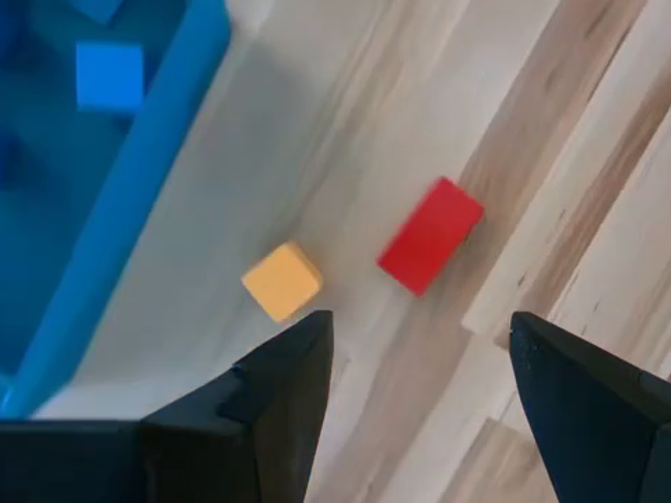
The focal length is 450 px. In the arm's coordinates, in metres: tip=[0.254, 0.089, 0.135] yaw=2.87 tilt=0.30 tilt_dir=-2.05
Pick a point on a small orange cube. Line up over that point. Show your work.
Small orange cube: at (281, 281)
Where the gripper would land: (393, 277)
Gap right in the image ≈ -0.057 m
Gap up in the image ≈ 0.001 m
Image right, in the arm's axes = (cos(yaw), sin(yaw)) = (cos(2.87), sin(2.87)) = (-0.963, 0.268)
Image up, in the arm's axes = (-sin(yaw), cos(yaw)) = (-0.268, -0.963)
Move = gap right × image right + gap up × image up = -0.057 × (-0.963, 0.268) + 0.001 × (-0.268, -0.963) = (0.055, -0.016) m
Goal = tip + move = (0.254, 0.089) + (0.055, -0.016) = (0.309, 0.073) m
Distance to move = √(0.055² + (-0.016)²) = 0.057 m
Already lined up (within 0.02 m)? 0.057 ≥ 0.02, so no
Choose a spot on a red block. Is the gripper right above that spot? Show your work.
Red block: at (446, 215)
Where the gripper would land: (393, 277)
Gap right in the image ≈ 0.028 m
Gap up in the image ≈ 0.033 m
Image right, in the arm's axes = (cos(yaw), sin(yaw)) = (cos(2.87), sin(2.87)) = (-0.963, 0.268)
Image up, in the arm's axes = (-sin(yaw), cos(yaw)) = (-0.268, -0.963)
Move = gap right × image right + gap up × image up = 0.028 × (-0.963, 0.268) + 0.033 × (-0.268, -0.963) = (-0.036, -0.024) m
Goal = tip + move = (0.254, 0.089) + (-0.036, -0.024) = (0.218, 0.065) m
Distance to move = √((-0.036)² + (-0.024)²) = 0.043 m
Lined up (within 0.02 m)? 0.043 ≥ 0.02, so no
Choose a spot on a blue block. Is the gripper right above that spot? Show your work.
Blue block: at (111, 62)
Where the gripper would land: (393, 277)
Gap right in the image ≈ -0.133 m
Gap up in the image ≈ 0.105 m
Image right, in the arm's axes = (cos(yaw), sin(yaw)) = (cos(2.87), sin(2.87)) = (-0.963, 0.268)
Image up, in the arm's axes = (-sin(yaw), cos(yaw)) = (-0.268, -0.963)
Move = gap right × image right + gap up × image up = -0.133 × (-0.963, 0.268) + 0.105 × (-0.268, -0.963) = (0.100, -0.137) m
Goal = tip + move = (0.254, 0.089) + (0.100, -0.137) = (0.354, -0.048) m
Distance to move = √(0.100² + (-0.137)²) = 0.170 m
Lined up (within 0.02 m)? 0.170 ≥ 0.02, so no
